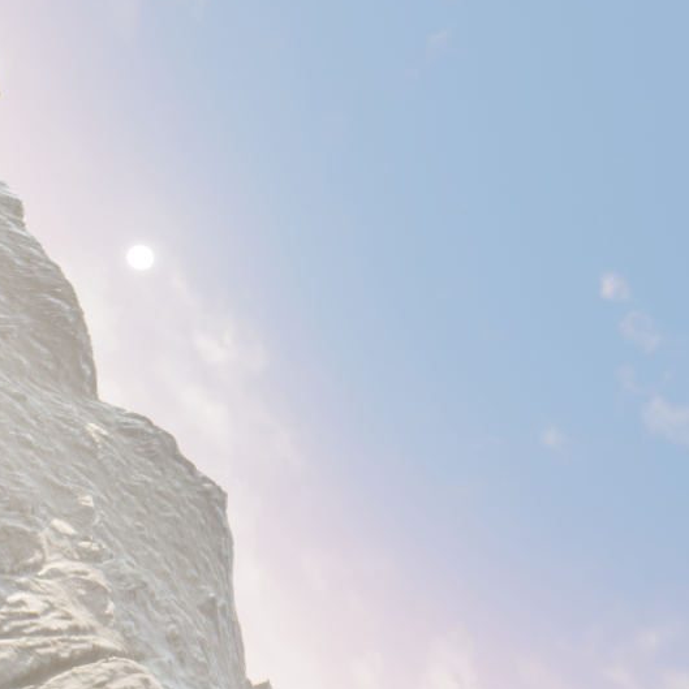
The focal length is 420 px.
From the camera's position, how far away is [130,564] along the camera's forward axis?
66612mm

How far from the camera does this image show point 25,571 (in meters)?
44.3

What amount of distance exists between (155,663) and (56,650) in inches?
687

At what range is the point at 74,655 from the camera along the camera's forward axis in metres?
39.9

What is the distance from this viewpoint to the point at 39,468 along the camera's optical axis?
6264 centimetres

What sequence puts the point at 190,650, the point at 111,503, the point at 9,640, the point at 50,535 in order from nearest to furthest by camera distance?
the point at 9,640
the point at 50,535
the point at 190,650
the point at 111,503

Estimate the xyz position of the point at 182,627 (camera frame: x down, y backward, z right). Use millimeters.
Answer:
(43126, -67259, -25128)

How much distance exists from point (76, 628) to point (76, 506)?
25.4 metres

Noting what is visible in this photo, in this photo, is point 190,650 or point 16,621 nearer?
point 16,621

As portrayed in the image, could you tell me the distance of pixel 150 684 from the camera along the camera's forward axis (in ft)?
143

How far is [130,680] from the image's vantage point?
138 feet

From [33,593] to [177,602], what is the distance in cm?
3822

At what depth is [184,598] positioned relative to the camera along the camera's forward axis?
261ft

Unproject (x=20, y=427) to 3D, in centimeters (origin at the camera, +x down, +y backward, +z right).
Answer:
(1248, -6531, -5051)

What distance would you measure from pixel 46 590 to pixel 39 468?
80.6 feet

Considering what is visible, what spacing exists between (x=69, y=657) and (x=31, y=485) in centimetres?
2636

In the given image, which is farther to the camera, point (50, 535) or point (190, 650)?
point (190, 650)

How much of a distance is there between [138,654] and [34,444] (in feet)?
117

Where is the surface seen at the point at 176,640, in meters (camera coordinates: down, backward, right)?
(42.00, -62.71, -24.32)

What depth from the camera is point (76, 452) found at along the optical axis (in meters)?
78.8

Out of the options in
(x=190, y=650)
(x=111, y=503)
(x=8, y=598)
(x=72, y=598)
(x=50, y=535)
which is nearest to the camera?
(x=8, y=598)

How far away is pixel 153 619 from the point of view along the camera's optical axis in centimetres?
6098

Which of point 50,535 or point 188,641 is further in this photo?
point 188,641
